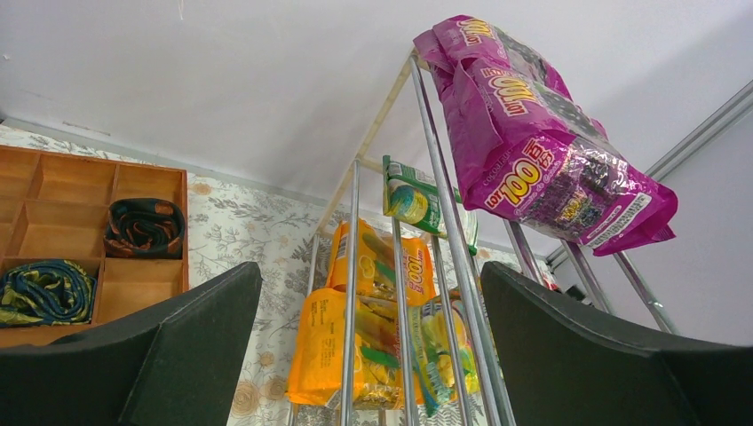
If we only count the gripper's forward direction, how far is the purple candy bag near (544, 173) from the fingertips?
Approximately 9.0cm.
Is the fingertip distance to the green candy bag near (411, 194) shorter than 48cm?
yep
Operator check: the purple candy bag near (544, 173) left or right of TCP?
My answer: right.
